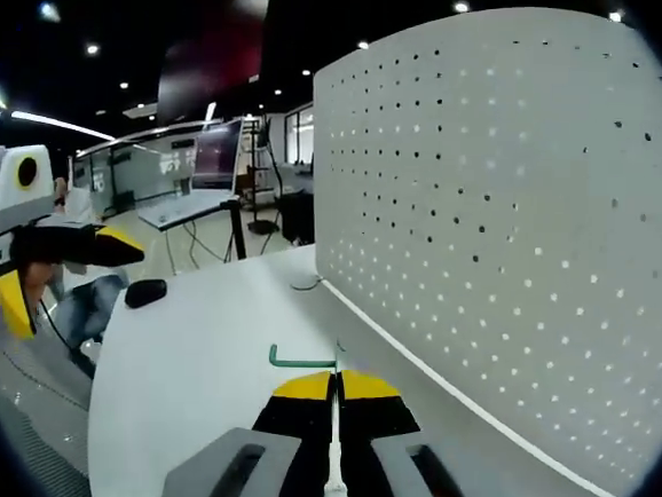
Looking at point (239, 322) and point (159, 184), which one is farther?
point (159, 184)

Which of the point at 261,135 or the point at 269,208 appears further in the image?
the point at 269,208

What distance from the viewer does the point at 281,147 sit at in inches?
213.40

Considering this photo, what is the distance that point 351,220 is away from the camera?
32.7cm

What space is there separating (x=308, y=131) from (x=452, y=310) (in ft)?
18.252

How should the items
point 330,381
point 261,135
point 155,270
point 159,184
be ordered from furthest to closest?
point 159,184
point 261,135
point 155,270
point 330,381

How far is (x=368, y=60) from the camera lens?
0.219 meters

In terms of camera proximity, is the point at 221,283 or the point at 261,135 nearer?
the point at 221,283

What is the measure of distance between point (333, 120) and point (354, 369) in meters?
0.327

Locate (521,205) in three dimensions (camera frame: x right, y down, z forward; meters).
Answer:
(0.134, -0.032, 0.131)

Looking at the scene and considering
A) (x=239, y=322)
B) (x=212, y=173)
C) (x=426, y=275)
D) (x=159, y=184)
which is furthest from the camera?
(x=159, y=184)

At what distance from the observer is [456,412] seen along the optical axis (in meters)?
0.184

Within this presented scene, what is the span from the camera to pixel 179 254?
242.7cm

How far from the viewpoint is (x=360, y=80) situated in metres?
0.242

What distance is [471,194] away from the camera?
167 mm

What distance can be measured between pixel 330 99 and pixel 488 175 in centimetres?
25.4

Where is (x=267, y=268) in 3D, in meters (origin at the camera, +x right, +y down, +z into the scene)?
(-0.134, 0.042, 0.498)

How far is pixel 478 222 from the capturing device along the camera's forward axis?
167mm

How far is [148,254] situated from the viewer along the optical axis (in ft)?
7.918

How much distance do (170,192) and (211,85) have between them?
6093 mm

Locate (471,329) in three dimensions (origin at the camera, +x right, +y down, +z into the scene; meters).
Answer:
(0.128, 0.073, 0.186)

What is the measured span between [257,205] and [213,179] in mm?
3581

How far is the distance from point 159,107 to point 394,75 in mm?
920
